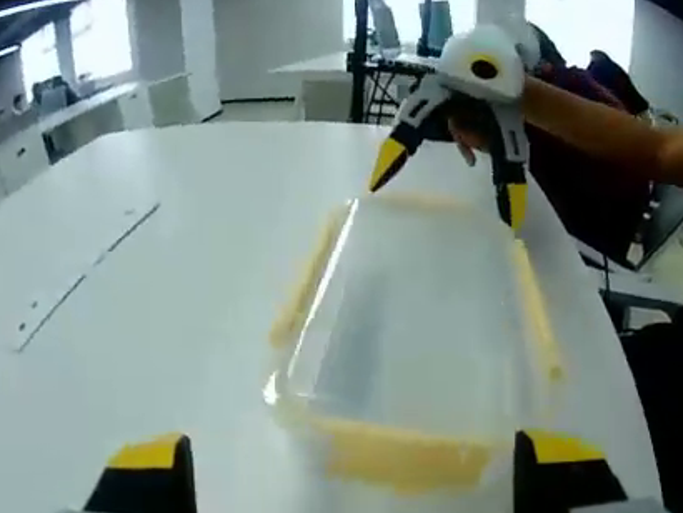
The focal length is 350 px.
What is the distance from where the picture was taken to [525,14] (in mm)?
3462

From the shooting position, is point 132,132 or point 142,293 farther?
point 132,132

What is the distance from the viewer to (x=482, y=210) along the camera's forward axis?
42.9cm

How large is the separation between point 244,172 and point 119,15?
5520mm

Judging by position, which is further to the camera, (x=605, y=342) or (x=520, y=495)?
(x=605, y=342)

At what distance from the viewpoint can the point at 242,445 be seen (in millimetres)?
185

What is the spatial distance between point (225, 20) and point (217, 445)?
213.82 inches

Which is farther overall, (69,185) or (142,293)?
(69,185)

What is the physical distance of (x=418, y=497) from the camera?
0.518 ft

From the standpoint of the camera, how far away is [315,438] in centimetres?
19.1

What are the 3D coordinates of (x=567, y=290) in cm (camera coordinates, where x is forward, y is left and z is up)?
(30.0, -22.8, -3.2)

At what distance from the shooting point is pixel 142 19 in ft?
10.00

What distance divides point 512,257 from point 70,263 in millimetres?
515

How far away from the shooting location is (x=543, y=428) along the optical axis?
0.18m

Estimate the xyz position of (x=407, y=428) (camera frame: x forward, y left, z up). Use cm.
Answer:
(19.4, -4.0, -10.5)

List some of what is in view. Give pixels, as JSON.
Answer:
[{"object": "white table", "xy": [24, 410]}, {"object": "clear storage box", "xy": [417, 320]}]

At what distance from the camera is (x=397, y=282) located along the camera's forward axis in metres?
0.31

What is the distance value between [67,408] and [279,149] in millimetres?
544
